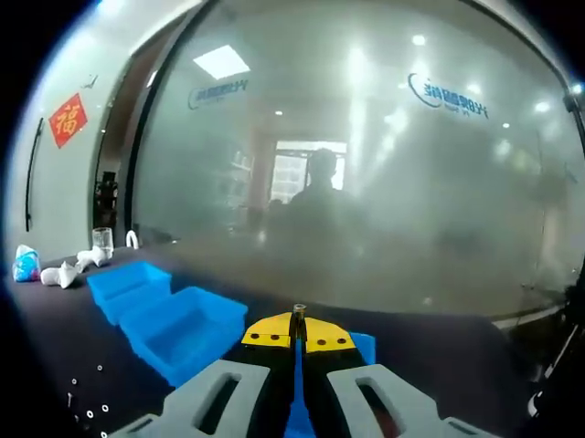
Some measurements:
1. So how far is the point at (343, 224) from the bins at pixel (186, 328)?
34.3 cm
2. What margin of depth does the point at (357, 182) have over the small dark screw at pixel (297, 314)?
25.1 cm
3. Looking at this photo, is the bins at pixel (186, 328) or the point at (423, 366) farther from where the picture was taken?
the bins at pixel (186, 328)
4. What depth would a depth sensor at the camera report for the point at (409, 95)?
30.8 cm
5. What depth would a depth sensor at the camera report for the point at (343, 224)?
38.0 cm
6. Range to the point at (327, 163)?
37.3 cm
